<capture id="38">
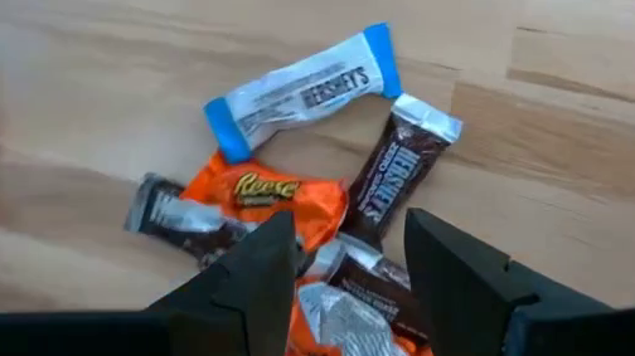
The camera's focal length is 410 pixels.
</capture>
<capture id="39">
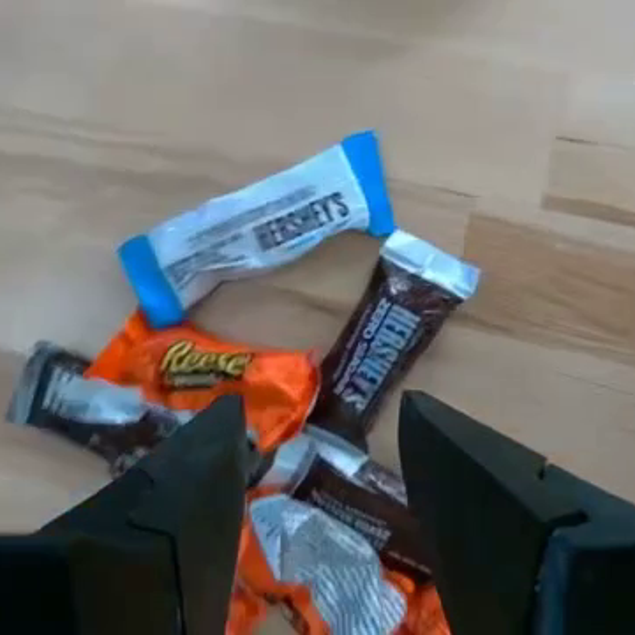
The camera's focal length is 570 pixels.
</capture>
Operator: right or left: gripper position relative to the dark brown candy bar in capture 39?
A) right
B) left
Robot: B
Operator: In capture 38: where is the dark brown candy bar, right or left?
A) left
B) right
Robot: B
